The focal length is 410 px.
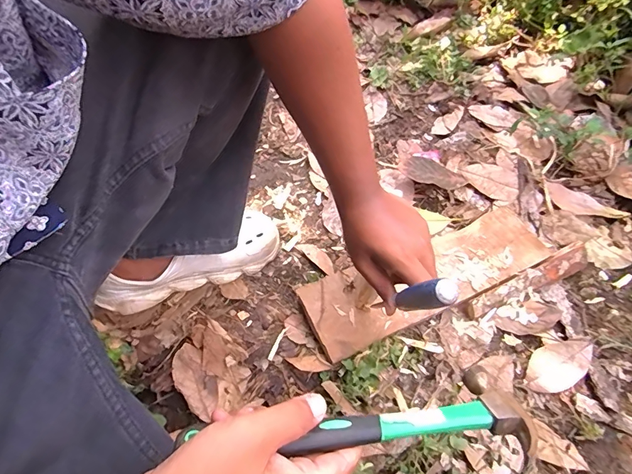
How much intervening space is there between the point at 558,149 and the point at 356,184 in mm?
568

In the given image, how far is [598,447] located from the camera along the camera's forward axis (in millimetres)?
518

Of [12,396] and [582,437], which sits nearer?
[12,396]

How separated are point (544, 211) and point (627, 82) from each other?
13.41 inches

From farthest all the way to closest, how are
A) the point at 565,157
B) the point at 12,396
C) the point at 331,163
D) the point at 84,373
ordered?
the point at 565,157 → the point at 331,163 → the point at 84,373 → the point at 12,396

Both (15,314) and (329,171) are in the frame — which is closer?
(15,314)

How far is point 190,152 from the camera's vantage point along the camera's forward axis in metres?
0.417

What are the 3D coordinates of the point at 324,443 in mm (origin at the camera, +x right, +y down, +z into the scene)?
(6, 142, 279)

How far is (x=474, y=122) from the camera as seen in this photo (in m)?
0.819

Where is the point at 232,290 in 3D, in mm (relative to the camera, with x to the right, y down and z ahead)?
(-124, 79, 604)

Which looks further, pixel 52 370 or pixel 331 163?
pixel 331 163

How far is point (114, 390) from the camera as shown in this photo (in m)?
0.310

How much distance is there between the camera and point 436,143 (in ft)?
2.576

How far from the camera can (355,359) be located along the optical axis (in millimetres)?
533

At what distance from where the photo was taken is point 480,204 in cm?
72.8

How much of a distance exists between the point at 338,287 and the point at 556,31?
772mm

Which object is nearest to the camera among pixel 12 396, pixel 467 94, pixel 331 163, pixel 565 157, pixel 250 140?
pixel 12 396

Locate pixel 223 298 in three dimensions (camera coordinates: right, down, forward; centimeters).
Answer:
(-13.8, 9.1, 60.4)

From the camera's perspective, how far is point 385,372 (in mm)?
552

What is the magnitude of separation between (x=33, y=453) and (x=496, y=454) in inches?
18.72

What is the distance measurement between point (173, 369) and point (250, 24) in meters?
0.411

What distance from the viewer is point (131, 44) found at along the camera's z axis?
309 millimetres

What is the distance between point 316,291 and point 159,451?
1.020 ft
